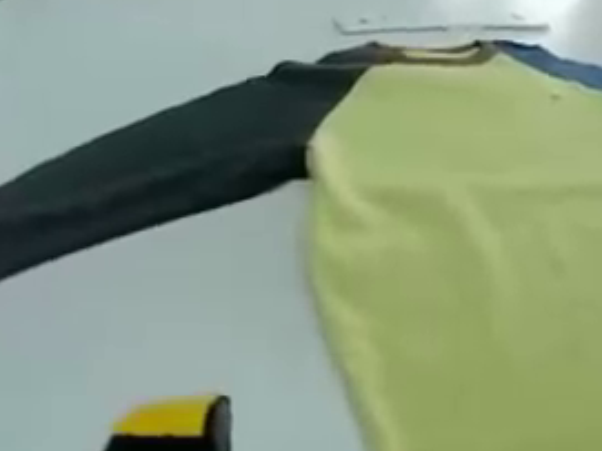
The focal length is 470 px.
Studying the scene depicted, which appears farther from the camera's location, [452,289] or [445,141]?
[445,141]

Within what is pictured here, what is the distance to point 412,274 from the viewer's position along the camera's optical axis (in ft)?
0.751

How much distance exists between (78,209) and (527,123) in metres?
0.336

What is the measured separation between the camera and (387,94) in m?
0.362

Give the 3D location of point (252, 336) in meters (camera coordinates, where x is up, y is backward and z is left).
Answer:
(-0.050, -0.214, 0.025)

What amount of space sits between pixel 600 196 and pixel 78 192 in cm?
35.3

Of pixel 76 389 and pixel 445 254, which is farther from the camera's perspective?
pixel 445 254

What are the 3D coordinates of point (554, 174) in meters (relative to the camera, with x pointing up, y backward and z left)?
(0.035, -0.283, -0.170)

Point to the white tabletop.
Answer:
(1, 354)

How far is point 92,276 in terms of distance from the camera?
246 millimetres

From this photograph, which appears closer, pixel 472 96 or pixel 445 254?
pixel 445 254

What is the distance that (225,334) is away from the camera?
0.215m

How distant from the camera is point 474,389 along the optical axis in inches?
7.08

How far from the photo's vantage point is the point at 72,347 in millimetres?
212

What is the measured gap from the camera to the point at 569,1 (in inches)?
25.93

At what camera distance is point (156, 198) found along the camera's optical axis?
0.937 feet

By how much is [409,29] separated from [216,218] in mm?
356

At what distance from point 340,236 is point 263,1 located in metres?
0.467
